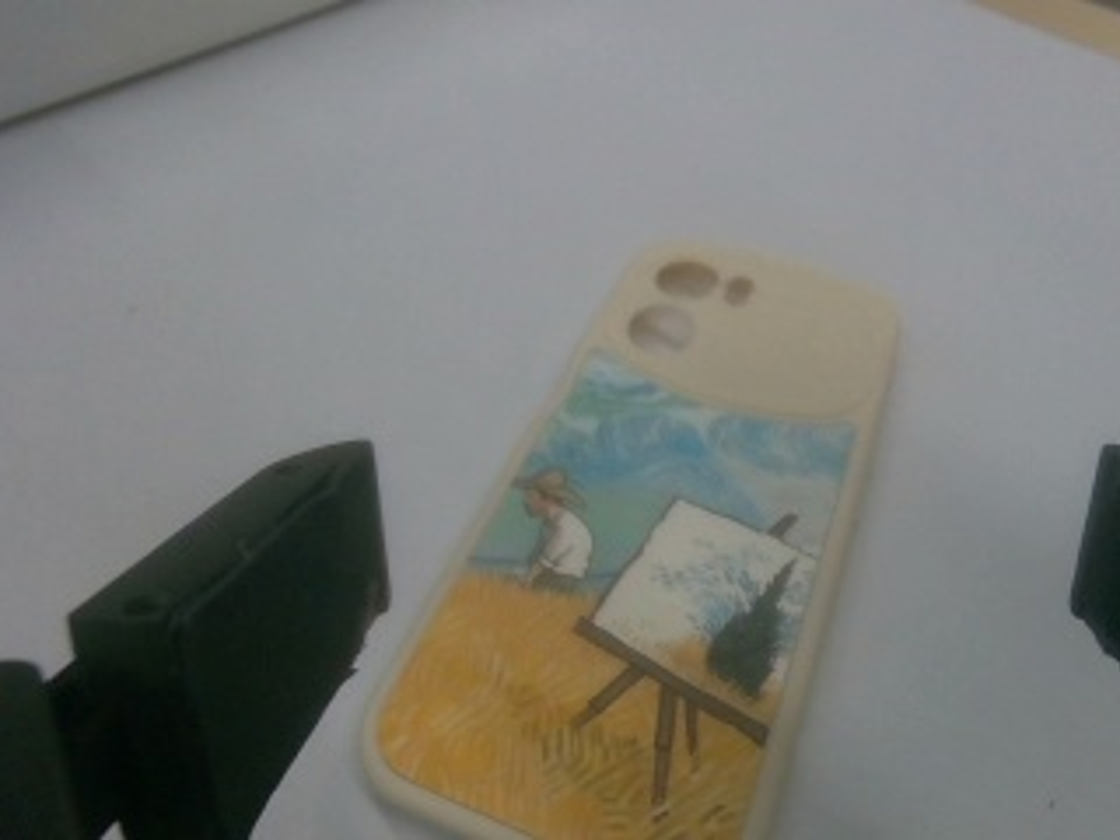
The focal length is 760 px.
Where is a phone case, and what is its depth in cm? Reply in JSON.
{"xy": [589, 708], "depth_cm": 14.8}
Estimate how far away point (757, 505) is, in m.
0.18
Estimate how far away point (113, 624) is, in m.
0.06
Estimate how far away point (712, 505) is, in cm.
17.6
